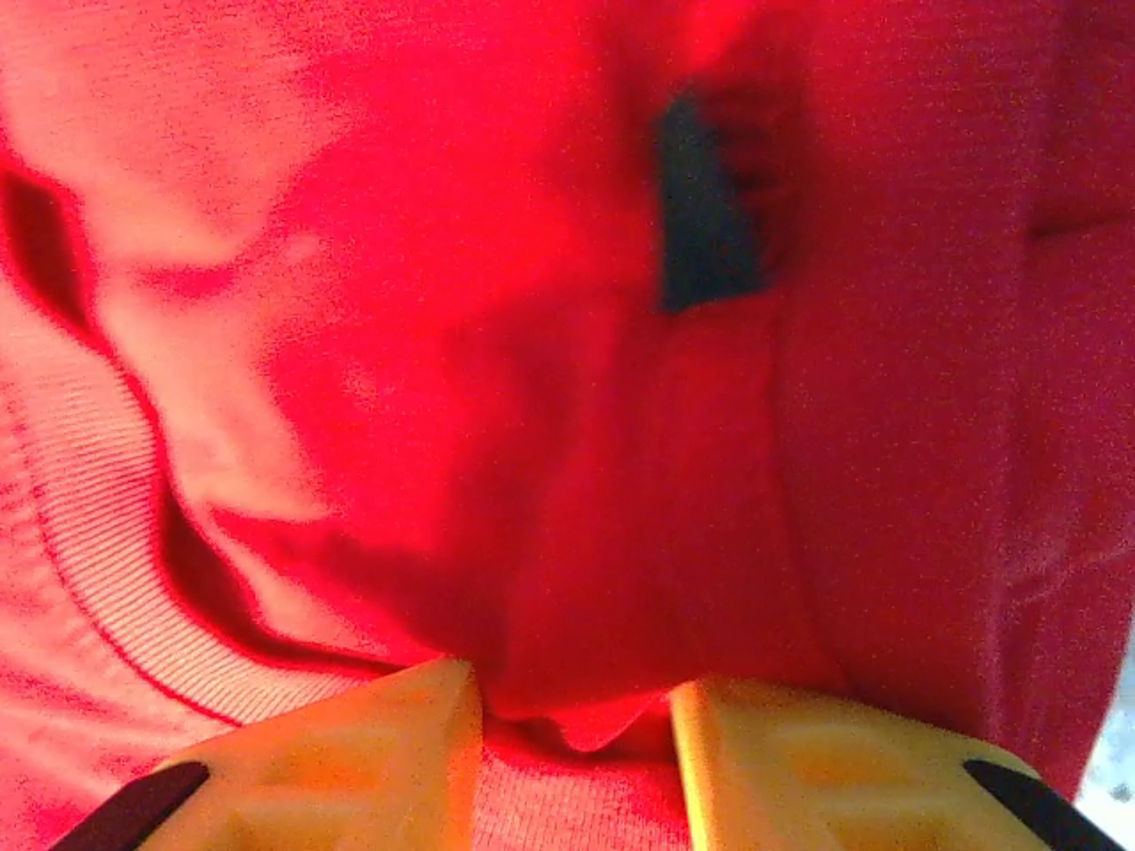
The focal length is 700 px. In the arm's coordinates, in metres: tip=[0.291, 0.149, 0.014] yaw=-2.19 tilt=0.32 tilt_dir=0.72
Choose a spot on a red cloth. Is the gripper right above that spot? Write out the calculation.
Red cloth: at (360, 406)
Going straight down, the gripper lands at: (580, 690)
Offset right in the picture ≈ -0.026 m
Offset up in the picture ≈ 0.039 m
Picture right, in the arm's axes = (cos(yaw), sin(yaw)) = (cos(-2.19), sin(-2.19)) = (-0.580, -0.814)
Picture up, in the arm's axes = (-sin(yaw), cos(yaw)) = (0.814, -0.580)
Move = offset right × picture right + offset up × picture up = -0.026 × (-0.580, -0.814) + 0.039 × (0.814, -0.580) = (0.047, -0.001) m
Target = tip + move = (0.291, 0.149) + (0.047, -0.001) = (0.338, 0.148) m
Distance to move = √(0.047² + (-0.001)²) = 0.047 m
Lined up (within 0.02 m)? 0.047 ≥ 0.02, so no
